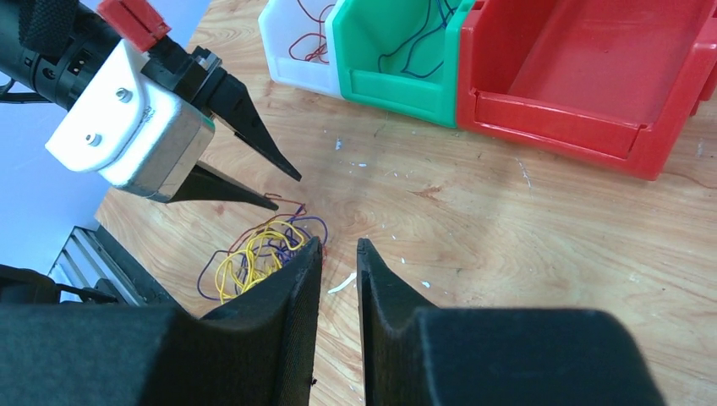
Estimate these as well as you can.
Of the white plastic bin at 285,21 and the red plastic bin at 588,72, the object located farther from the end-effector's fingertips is the white plastic bin.
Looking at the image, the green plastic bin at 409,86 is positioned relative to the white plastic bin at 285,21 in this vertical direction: down.
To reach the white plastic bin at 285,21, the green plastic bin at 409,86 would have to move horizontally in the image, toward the left.
